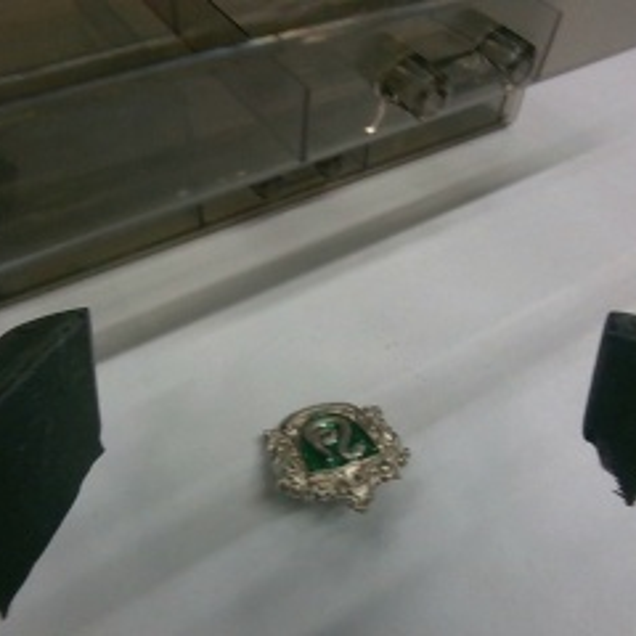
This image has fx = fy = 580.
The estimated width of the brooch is 3.6 cm.
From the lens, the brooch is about 14.7 cm away.
